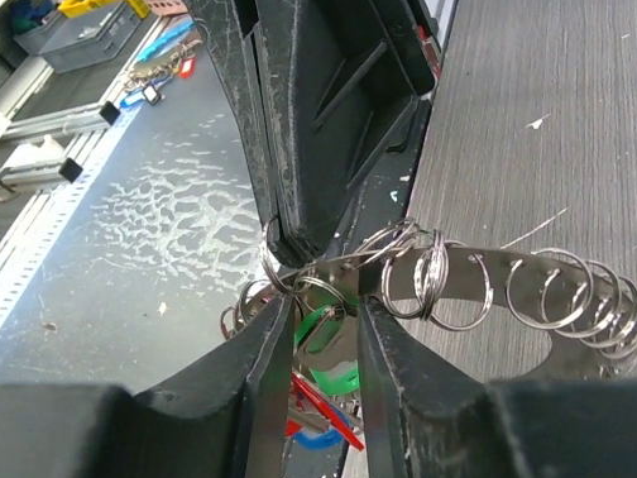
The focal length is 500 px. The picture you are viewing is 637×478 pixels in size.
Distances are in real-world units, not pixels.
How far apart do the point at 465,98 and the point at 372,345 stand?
0.431 m

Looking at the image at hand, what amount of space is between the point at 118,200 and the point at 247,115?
544mm

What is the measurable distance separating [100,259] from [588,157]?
0.510 meters

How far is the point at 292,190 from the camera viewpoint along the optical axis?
0.132m

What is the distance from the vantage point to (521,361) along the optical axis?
0.319 meters

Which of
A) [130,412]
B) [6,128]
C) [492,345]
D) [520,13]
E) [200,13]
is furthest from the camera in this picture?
[6,128]

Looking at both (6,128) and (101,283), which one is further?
(6,128)

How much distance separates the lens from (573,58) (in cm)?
45.1

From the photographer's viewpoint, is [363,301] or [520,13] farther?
[520,13]

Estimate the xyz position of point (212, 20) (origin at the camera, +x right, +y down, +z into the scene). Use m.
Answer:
(-0.031, -0.064, 0.147)

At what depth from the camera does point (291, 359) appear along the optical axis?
5.09 inches

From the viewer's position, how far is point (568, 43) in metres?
0.465

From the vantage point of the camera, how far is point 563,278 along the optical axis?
0.169 m

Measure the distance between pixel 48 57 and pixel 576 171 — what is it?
3835 millimetres

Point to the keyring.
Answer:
(528, 268)

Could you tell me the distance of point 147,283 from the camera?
51.7cm

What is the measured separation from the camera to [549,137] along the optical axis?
1.350 ft

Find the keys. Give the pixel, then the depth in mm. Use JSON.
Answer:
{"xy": [329, 359], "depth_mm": 155}

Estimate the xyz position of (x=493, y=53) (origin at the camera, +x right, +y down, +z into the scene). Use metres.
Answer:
(0.178, -0.189, 0.501)
